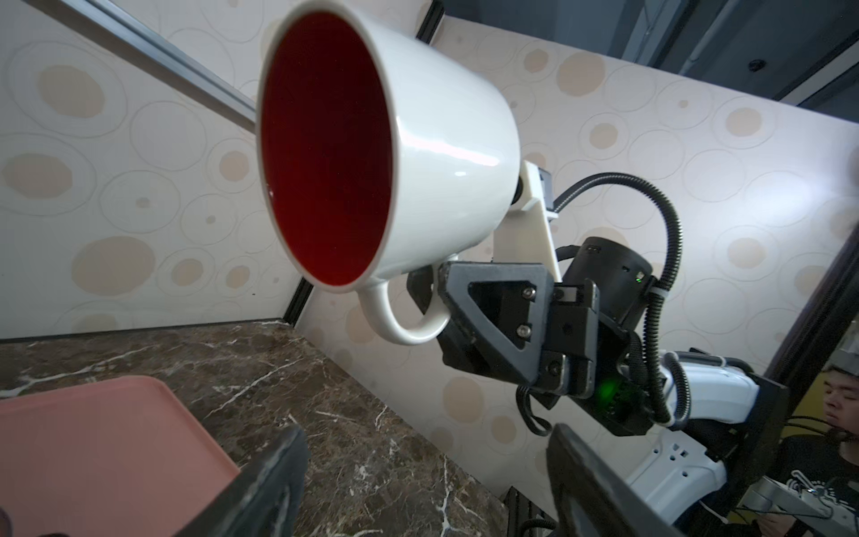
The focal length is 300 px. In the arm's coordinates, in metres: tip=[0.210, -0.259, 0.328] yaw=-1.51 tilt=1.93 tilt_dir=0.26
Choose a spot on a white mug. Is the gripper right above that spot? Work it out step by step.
White mug: at (422, 183)
Where the gripper would land: below the picture
Error right in the picture ~ -0.036 m
Error up in the picture ~ -0.001 m
Picture right, in the arm's axes = (cos(yaw), sin(yaw)) = (cos(-1.51), sin(-1.51)) = (0.061, -0.998)
Picture up, in the arm's axes = (-sin(yaw), cos(yaw)) = (0.998, 0.061)
Move = error right * picture right + error up * picture up = -0.036 * (0.061, -0.998) + (-0.001) * (0.998, 0.061) = (-0.003, 0.036) m
New position = tip + move = (0.210, -0.259) + (-0.003, 0.036) = (0.207, -0.223) m
Distance to move = sqrt((-0.003)**2 + 0.036**2) = 0.036 m
Lined up (within 0.02 m)? 0.036 >= 0.02, so no
